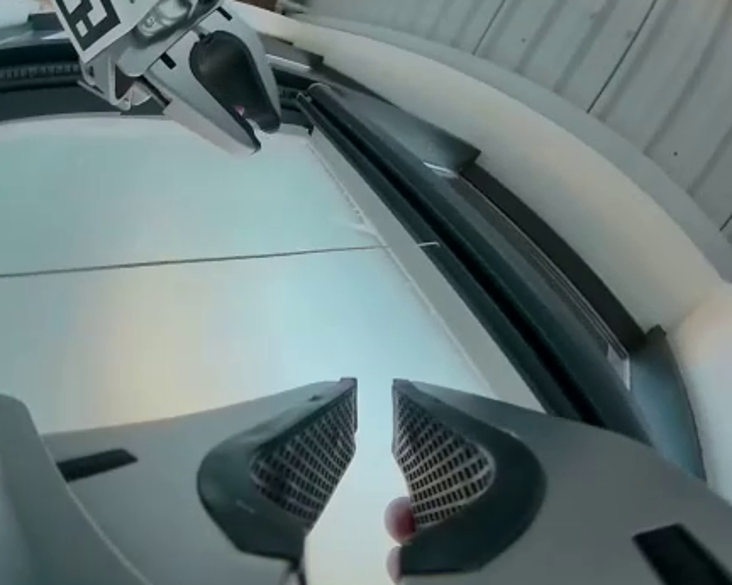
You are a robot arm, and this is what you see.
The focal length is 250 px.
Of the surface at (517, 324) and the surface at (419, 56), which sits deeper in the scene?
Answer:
The surface at (419, 56).
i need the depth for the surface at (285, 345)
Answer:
20.1 centimetres.
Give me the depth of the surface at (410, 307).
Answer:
28.7 centimetres.
